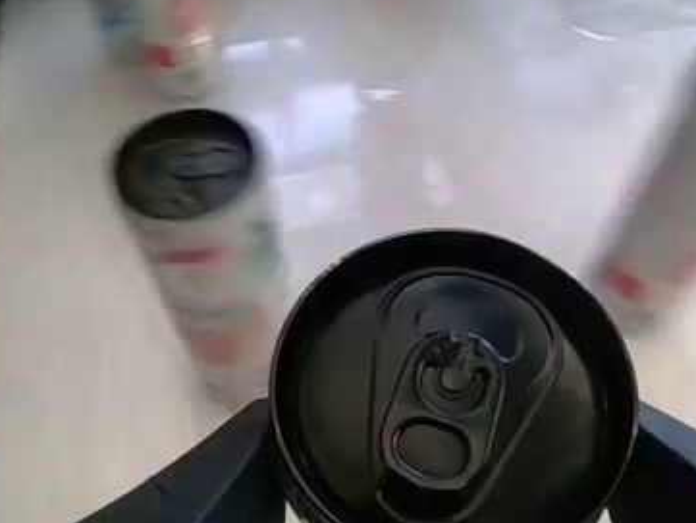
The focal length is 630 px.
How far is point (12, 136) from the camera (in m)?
0.45
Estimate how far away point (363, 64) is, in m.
0.50
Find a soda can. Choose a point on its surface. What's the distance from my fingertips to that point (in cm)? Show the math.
Where the fingertips would meet: at (449, 423), depth ≈ 10.9 cm
Soda can: at (189, 161), depth ≈ 22.7 cm
Ahead = object depth − fingertip depth = 22.7 − 10.9 = 11.8 cm
Right of the fingertips ≈ -8.3 cm
Down from the fingertips ≈ -7.5 cm
Total distance = √(ahead² + right² + down²) = √(11.8² + (-8.3)² + (-7.5)²) = 16.3 cm
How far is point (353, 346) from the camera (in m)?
0.10
